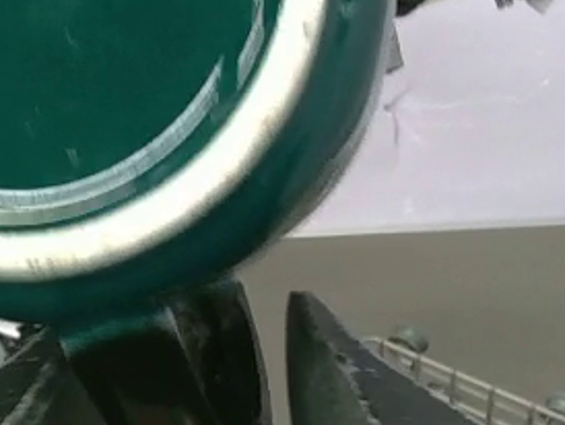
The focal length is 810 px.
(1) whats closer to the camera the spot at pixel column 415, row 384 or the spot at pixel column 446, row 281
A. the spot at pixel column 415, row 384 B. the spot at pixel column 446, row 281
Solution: A.
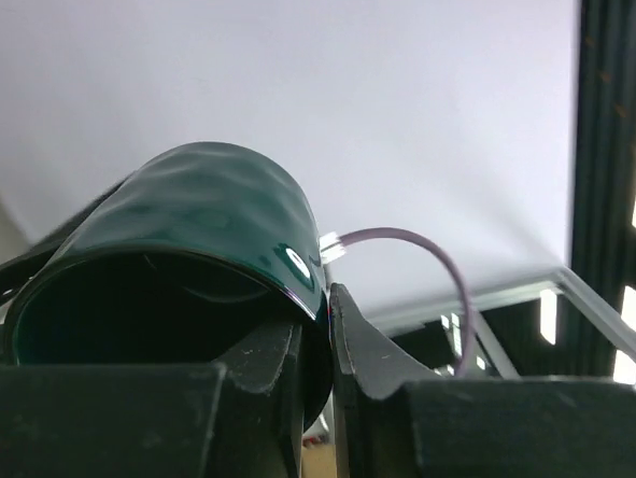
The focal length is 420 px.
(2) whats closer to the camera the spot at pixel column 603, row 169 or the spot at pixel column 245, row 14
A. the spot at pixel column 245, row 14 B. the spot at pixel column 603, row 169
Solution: A.
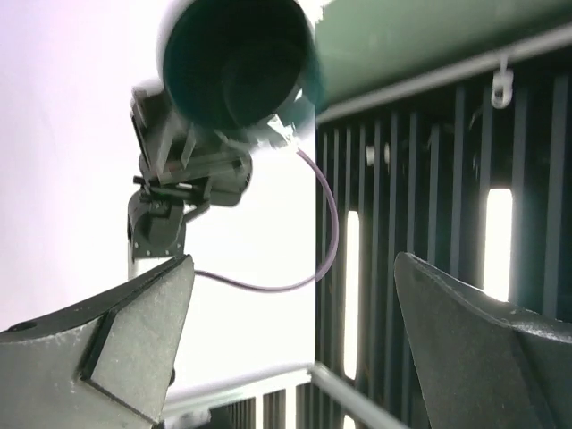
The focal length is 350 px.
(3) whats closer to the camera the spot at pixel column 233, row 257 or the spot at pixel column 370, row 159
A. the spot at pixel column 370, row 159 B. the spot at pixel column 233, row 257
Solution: B.
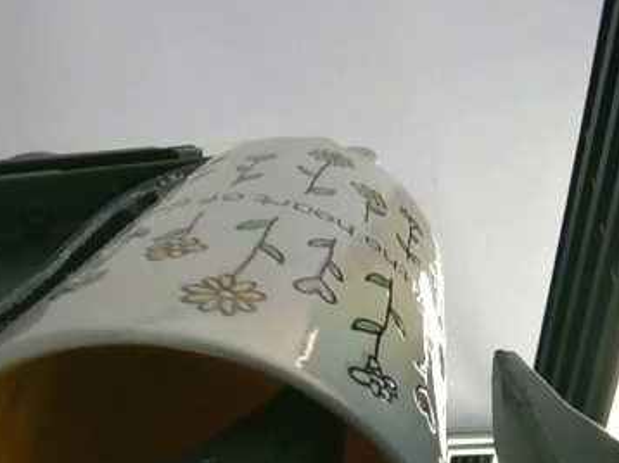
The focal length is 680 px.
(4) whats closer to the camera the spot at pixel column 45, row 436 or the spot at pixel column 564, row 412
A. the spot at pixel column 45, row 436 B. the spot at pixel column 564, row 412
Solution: B.
